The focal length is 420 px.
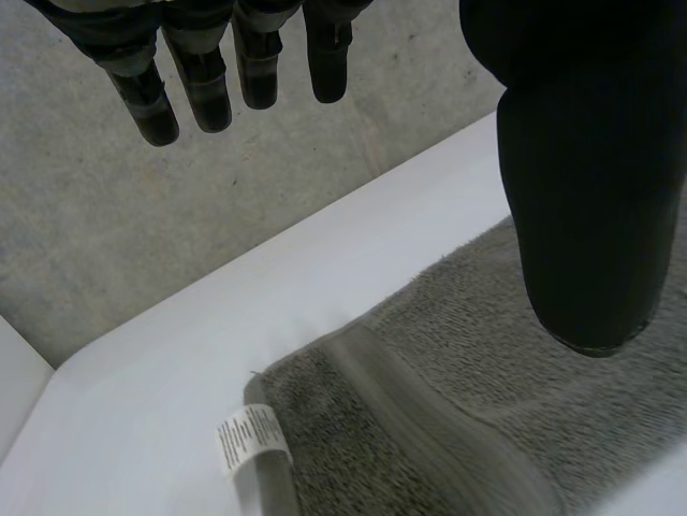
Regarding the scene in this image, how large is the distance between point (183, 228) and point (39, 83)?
9.52 inches

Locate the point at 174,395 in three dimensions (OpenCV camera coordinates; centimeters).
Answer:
(-15.3, 12.0, 37.6)

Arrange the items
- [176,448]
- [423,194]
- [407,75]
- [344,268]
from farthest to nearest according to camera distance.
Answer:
[407,75] → [423,194] → [344,268] → [176,448]

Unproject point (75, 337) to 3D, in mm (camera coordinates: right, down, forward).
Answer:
(-390, 109, 607)

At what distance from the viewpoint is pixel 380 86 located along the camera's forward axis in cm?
65.2

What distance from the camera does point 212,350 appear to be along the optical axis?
41.8 centimetres

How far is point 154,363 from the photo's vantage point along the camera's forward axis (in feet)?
1.49

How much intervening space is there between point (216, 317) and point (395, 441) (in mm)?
310

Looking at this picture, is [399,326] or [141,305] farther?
[141,305]

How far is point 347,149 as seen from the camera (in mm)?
664

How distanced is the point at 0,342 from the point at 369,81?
0.62 meters

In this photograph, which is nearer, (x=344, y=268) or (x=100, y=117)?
(x=344, y=268)

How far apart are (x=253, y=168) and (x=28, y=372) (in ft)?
1.31

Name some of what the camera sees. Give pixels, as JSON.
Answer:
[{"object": "small white label", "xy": [248, 439]}, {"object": "smoother woven band", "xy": [429, 419]}]

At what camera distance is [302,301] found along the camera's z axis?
424mm

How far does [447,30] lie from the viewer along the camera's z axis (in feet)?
2.17

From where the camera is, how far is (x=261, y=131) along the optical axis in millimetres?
613

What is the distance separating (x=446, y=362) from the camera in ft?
0.88
